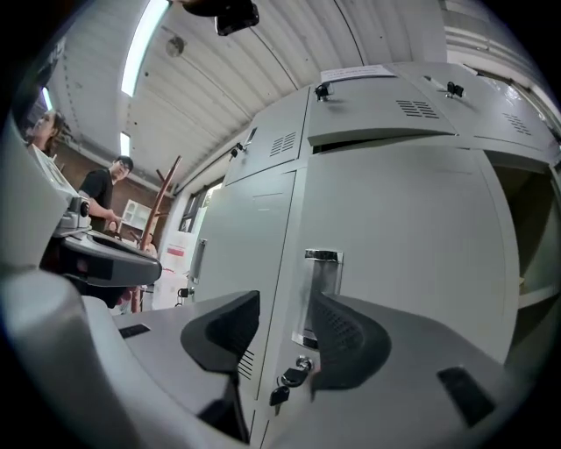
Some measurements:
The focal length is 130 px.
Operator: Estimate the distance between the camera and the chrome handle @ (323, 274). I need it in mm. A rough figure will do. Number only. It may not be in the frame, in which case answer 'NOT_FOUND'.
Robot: 139
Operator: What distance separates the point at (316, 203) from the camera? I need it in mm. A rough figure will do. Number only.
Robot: 182
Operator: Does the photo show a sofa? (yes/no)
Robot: No
